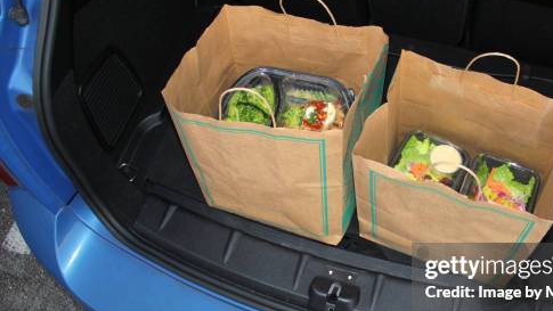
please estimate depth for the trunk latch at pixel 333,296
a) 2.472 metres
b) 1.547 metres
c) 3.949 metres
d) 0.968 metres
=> b)
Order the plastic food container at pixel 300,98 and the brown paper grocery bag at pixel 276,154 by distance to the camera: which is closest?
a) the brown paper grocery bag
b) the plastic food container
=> a)
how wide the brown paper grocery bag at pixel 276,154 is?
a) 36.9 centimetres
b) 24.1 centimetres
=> a)
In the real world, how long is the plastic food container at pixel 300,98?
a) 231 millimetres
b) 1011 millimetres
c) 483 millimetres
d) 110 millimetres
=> a)
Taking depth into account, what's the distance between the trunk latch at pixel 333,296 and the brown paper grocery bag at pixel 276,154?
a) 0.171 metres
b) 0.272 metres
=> b)
